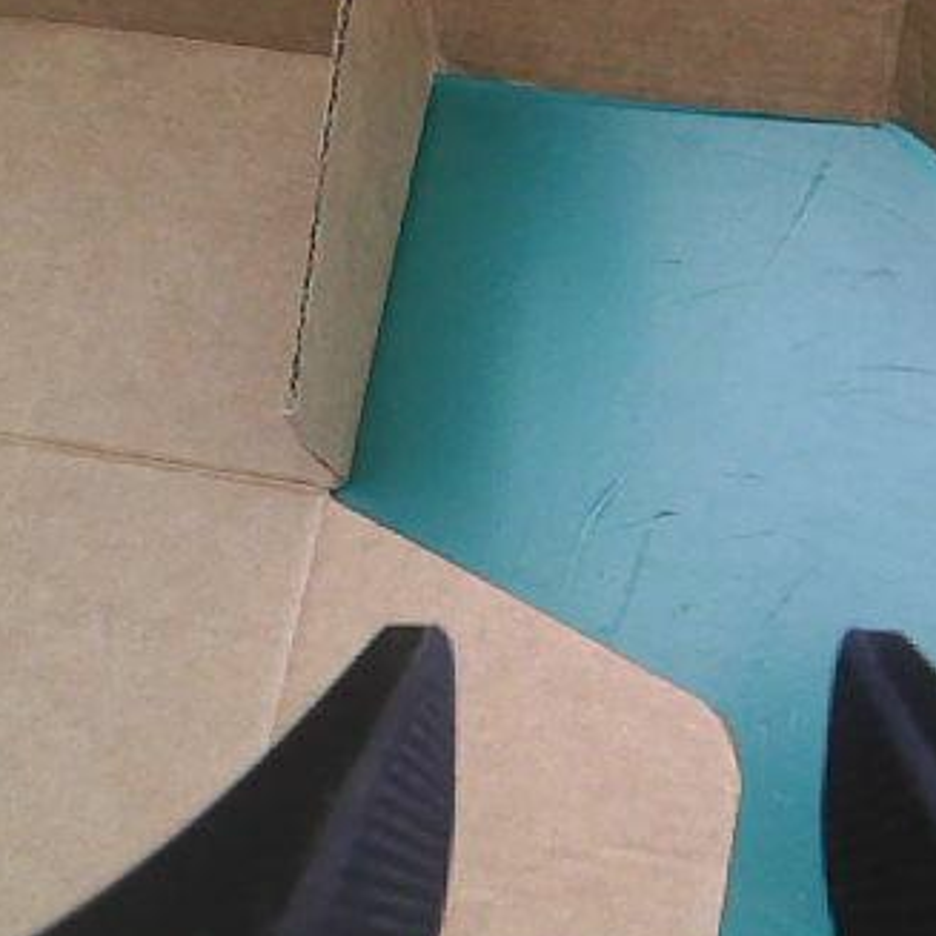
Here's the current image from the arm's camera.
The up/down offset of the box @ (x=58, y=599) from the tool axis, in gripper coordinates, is 8.3 cm down.
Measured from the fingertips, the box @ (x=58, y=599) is 22.1 cm away.
